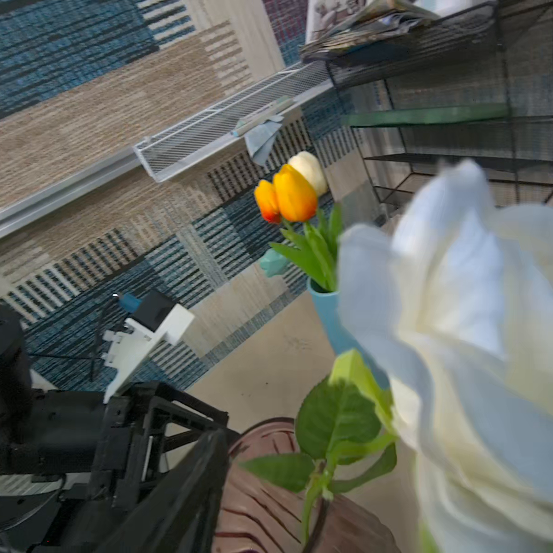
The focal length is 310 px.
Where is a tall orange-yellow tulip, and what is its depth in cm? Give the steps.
Pixel: (297, 197)
Endpoints: (277, 196), (313, 188)
Apparent size = √((313 - 277)² + (196 - 188)²) = 37 px
True size ≈ 3.2 cm
Depth = focal length · true size / apparent size = 310 · 3.2 / 37 = 26.8 cm
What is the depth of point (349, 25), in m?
0.402
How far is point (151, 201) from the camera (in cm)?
57.9
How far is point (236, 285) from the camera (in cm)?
71.8
